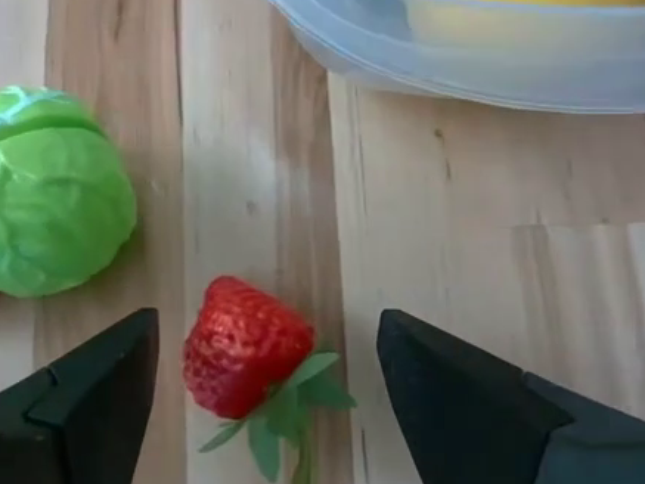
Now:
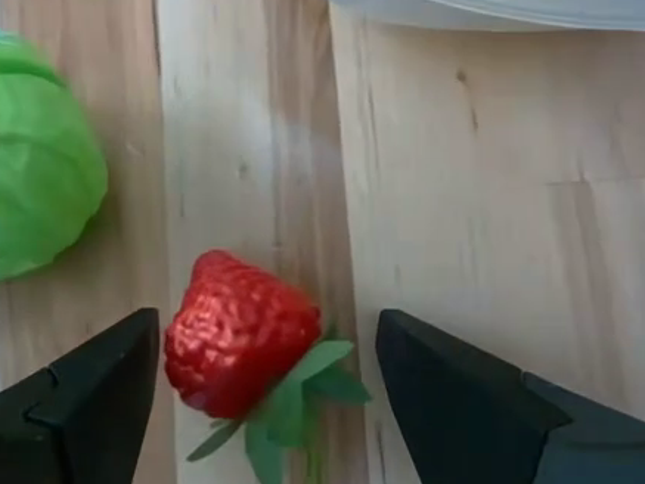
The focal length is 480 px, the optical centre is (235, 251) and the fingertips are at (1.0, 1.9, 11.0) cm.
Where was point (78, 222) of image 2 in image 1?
[112, 249]
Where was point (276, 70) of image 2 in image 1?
[281, 123]
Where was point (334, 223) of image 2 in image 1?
[327, 253]
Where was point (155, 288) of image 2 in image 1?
[172, 306]
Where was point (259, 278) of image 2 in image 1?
[263, 300]
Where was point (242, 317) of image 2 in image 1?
[249, 331]
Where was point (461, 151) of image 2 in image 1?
[437, 196]
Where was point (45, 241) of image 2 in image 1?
[85, 264]
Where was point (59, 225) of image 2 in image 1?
[97, 251]
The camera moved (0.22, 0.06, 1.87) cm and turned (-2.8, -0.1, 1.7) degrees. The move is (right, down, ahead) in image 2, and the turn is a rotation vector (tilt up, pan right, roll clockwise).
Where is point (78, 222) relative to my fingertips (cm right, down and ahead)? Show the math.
Match in image 1: (112, 249)
Lens distortion: small
With the camera's turn undone = (112, 249) rotated by (2.8, 0.1, -1.7) degrees = (112, 229)
Parallax in x = 112 - 78 = 34 px
Pixels from centre = 112 - 235 = -123 px
Depth = (focal length * move right - pixels from centre * move ahead) / parallax = (480 * 0.22 - (-123) * 1.87) / 34 = (105.6 - (-230.01)) / 34 = 335.61 / 34 = 9.9 cm
Right of the camera = (x - centre x) * depth / focal length = (78 - 235) * 9.9 / 480 = -3.2 cm
Down from the camera = (y - centre y) * depth / focal length = (222 - 251) * 9.9 / 480 = -0.6 cm
From the fingertips = (right, down, depth) - fingertips = (-3.2, -0.6, 9.9) - (1.0, 1.9, 11.0) = (-4.2, -2.5, -1.1) cm
Between the fingers? no
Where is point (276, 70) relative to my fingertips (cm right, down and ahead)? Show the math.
Match in image 1: (281, 123)
Lens distortion: small
With the camera's turn undone = (281, 123) rotated by (2.8, 0.1, -1.7) degrees = (278, 96)
Parallax in y = 96 - 70 = 26 px
Pixels from centre = 96 - 251 = -155 px
Depth = (focal length * move down - pixels from centre * move ahead) / parallax = (480 * 0.06 - (-155) * 1.87) / 26 = (28.8 - (-289.85)) / 26 = 318.65 / 26 = 12.3 cm
Right of the camera = (x - centre x) * depth / focal length = (276 - 235) * 12.3 / 480 = 1.1 cm
Down from the camera = (y - centre y) * depth / focal length = (70 - 251) * 12.3 / 480 = -4.6 cm
From the fingertips = (right, down, depth) - fingertips = (1.1, -4.6, 12.3) - (1.0, 1.9, 11.0) = (0.1, -6.5, 1.3) cm
Between the fingers? no
